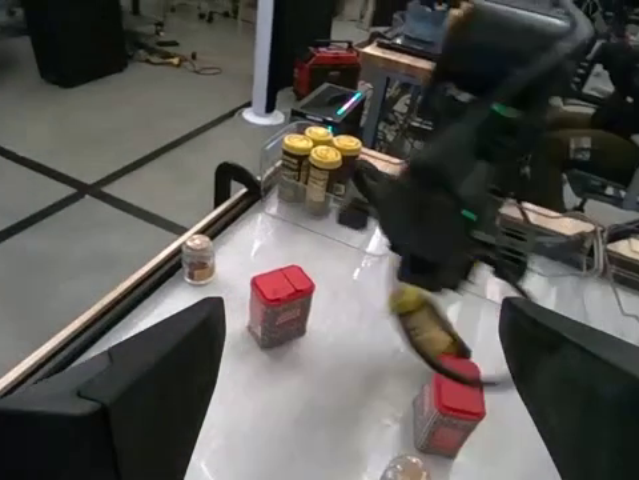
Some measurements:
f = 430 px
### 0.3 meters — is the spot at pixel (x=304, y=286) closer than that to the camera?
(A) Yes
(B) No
(B)

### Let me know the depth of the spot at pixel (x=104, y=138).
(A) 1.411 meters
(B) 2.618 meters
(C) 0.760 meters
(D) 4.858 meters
(B)

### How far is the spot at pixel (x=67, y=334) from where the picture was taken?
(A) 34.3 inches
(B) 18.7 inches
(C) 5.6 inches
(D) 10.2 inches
(B)

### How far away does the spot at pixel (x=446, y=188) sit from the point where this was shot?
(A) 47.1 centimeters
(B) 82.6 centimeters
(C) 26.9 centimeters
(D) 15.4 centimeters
(C)

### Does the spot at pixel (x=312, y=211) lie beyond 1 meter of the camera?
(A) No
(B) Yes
(A)

